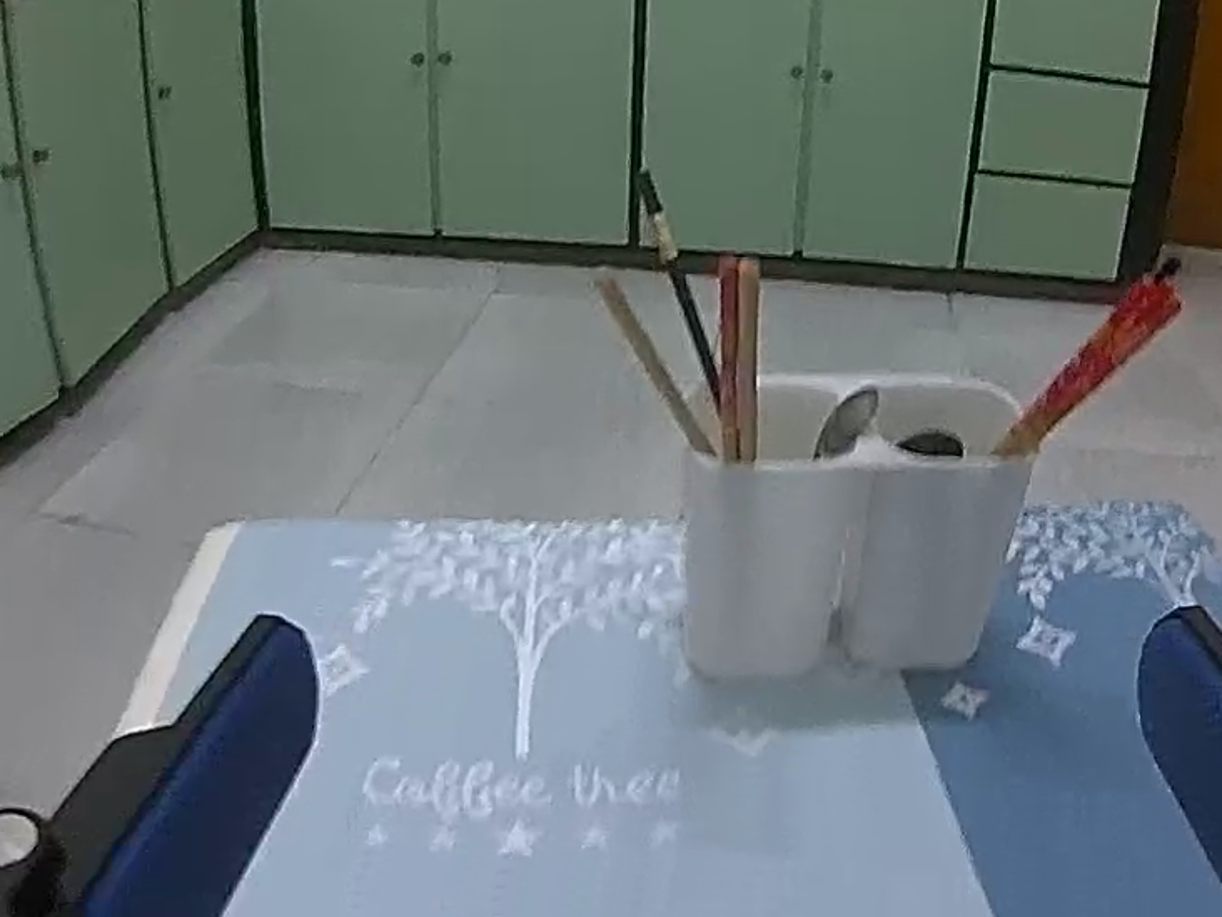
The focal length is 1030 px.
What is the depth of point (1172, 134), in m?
2.090
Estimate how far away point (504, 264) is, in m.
2.308
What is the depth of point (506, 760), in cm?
39.6
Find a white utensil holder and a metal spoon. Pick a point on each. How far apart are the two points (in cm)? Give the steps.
White utensil holder: at (878, 548), depth ≈ 42.7 cm
Metal spoon: at (852, 421), depth ≈ 42.7 cm
Gap across the image ≈ 5.6 cm
Depth gap = 42.7 - 42.7 = 0.0 cm
Distance = √(gap across the image² + depth gap²) = √(5.6² + 0.0²) = 5.6 cm
